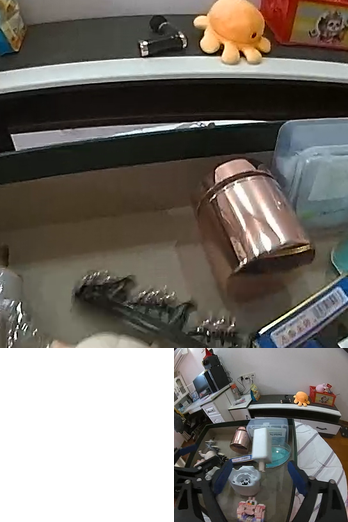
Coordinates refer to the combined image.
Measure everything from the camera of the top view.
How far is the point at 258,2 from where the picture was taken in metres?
1.179

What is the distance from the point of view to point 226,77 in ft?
3.032

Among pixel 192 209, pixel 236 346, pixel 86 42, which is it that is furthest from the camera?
pixel 86 42

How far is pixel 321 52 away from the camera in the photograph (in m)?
1.052

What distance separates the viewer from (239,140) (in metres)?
0.199

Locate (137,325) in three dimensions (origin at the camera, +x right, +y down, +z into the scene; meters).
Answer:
(-0.015, 0.065, 0.161)

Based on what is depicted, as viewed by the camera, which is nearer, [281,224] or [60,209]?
[281,224]

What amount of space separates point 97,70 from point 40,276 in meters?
0.785

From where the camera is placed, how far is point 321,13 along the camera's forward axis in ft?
3.279

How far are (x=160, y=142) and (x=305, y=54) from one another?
0.975 m

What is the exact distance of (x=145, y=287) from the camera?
0.186m

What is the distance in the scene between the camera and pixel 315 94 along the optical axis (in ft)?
3.294

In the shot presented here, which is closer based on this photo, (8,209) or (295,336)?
(295,336)

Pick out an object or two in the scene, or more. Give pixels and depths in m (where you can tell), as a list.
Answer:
- copper tin (249, 214): 0.172 m
- clear bottle (0, 316)
- black hair clip (163, 323): 0.154 m

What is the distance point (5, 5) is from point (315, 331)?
1.047 meters

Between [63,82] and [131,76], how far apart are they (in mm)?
157

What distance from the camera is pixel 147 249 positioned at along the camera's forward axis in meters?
0.200

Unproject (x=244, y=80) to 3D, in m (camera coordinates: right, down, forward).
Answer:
(0.174, -0.231, 0.937)
